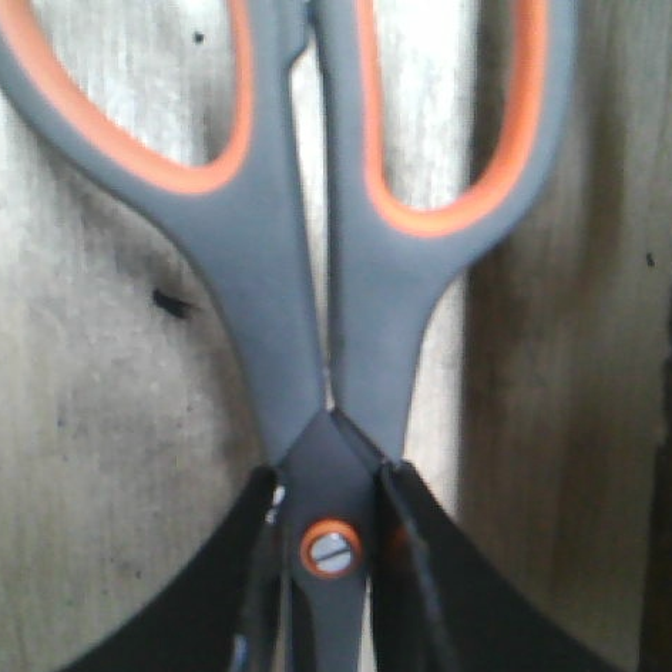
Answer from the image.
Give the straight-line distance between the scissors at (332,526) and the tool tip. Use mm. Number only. 7
